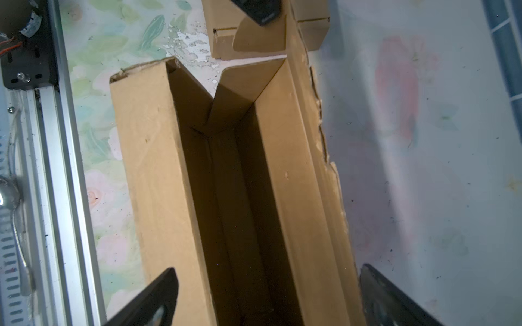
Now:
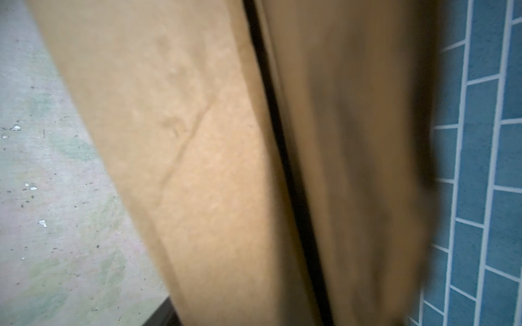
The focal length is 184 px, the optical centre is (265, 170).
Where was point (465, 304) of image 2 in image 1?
out of view
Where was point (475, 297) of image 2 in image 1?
out of view
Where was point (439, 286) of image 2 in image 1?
out of view
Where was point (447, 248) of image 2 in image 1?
out of view
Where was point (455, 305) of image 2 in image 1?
out of view
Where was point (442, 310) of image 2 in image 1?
out of view
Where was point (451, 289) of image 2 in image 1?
out of view
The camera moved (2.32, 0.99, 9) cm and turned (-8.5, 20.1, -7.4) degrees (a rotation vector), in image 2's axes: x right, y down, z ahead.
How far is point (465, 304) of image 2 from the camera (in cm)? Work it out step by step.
Match in image 1: out of view, so can't triangulate
Depth ≈ 33.2 cm
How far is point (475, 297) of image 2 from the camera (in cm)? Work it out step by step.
Match in image 1: out of view, so can't triangulate
Depth ≈ 31.8 cm
